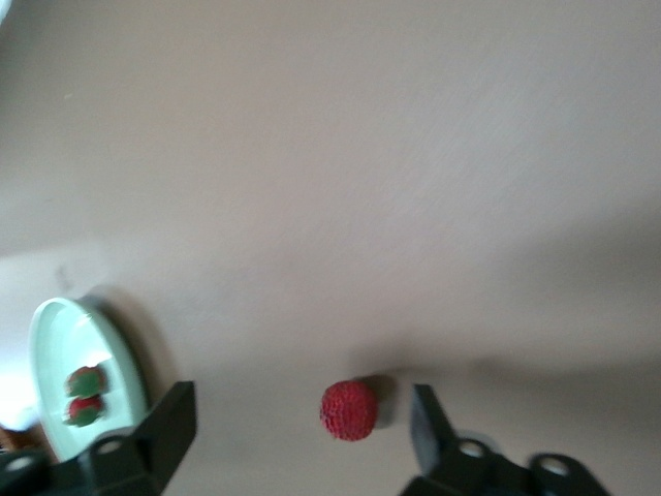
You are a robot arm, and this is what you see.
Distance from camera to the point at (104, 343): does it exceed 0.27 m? Yes.
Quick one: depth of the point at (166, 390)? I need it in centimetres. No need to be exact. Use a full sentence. The camera sees the point at (166, 390) at a depth of 36 cm.
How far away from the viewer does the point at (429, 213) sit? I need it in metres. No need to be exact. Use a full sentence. The point at (429, 213) has a depth from the camera of 0.20 m.
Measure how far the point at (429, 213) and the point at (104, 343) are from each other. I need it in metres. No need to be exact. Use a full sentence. Going straight from the point at (429, 213) to the point at (104, 343) covers 0.32 m.
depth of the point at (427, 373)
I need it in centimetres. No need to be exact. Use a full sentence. The distance between the lens and the point at (427, 373) is 22 cm.
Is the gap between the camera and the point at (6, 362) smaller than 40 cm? No.
